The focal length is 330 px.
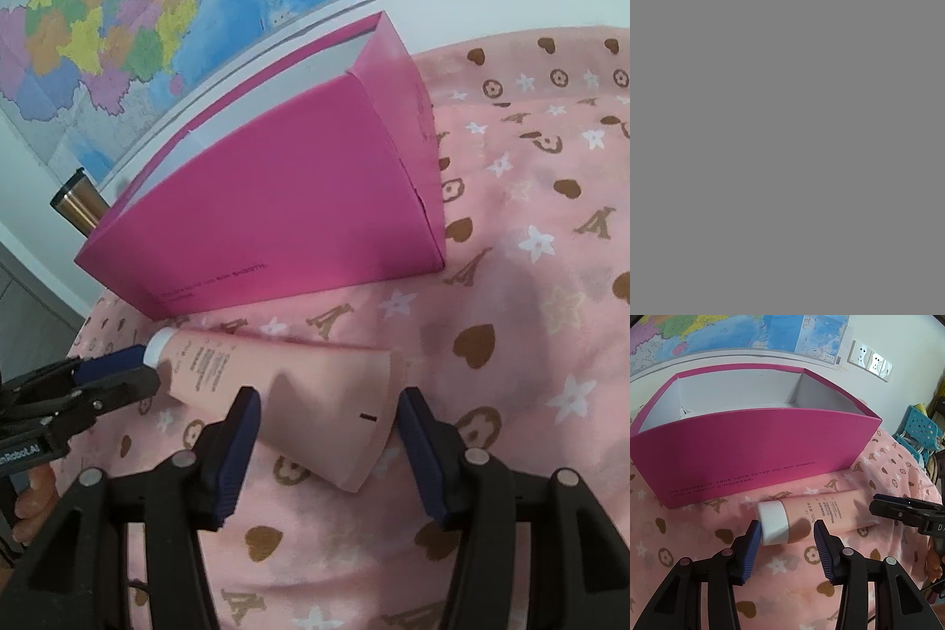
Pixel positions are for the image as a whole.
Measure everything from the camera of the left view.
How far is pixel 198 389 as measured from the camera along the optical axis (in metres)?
0.162

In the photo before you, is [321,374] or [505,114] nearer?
[321,374]

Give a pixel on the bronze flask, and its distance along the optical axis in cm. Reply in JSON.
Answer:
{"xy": [77, 205], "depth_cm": 42.0}

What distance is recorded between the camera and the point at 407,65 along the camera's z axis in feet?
0.602

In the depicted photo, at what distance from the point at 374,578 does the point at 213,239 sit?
0.179m

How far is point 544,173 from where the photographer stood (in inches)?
5.63

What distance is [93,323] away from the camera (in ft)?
1.431

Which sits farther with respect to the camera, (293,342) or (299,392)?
(293,342)

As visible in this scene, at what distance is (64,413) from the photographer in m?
0.120

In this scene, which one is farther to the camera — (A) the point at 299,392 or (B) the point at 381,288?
(B) the point at 381,288

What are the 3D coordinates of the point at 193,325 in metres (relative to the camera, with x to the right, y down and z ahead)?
(-0.099, 0.009, 0.256)

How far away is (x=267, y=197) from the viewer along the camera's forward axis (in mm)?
140

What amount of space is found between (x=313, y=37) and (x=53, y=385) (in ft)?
1.340

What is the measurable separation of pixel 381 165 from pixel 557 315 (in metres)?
0.092

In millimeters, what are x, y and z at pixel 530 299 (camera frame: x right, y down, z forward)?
(90, -6, 116)

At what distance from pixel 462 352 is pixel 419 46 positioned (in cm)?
32.3

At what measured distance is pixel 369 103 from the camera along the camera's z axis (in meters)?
0.092

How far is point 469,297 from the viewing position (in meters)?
0.135
